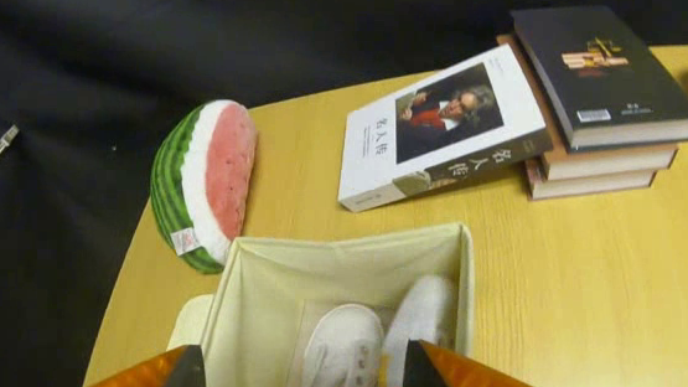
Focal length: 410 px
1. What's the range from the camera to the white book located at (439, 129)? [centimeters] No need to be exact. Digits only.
46
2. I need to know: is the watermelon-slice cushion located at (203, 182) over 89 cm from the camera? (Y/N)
N
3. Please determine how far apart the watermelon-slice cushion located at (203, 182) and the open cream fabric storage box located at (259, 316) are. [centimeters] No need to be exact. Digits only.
23
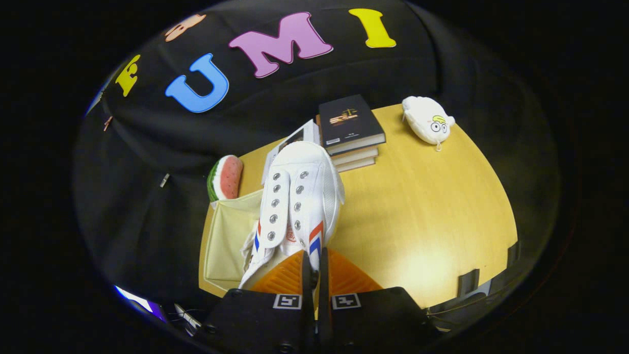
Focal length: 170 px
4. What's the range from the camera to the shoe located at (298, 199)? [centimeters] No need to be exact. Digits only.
15
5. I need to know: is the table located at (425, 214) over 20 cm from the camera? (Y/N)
Y
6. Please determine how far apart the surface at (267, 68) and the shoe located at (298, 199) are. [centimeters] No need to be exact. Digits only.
69
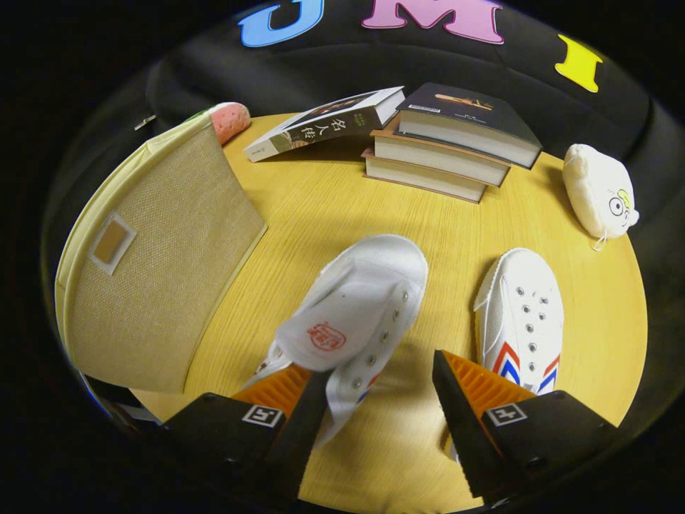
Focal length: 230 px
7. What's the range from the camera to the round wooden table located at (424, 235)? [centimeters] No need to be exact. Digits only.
24
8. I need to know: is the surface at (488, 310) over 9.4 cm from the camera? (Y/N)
Y
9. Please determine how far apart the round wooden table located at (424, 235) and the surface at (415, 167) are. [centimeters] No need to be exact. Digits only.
10
